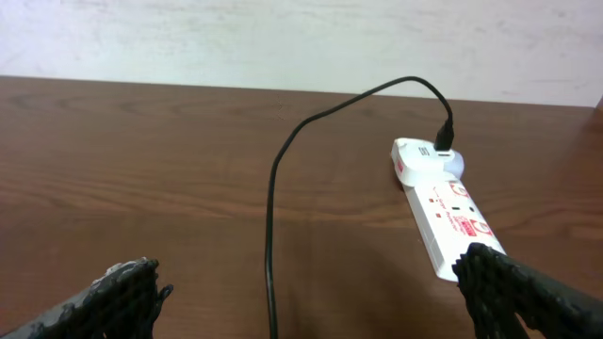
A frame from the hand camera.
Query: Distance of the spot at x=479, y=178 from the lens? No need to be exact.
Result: 39 cm.
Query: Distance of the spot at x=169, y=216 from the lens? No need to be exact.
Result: 32 cm.
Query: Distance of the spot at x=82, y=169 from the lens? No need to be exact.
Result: 38 cm.
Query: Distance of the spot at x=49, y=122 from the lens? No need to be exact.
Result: 47 cm.
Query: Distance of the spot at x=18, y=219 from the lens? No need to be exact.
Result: 31 cm.
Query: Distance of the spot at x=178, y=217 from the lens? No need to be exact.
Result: 32 cm.
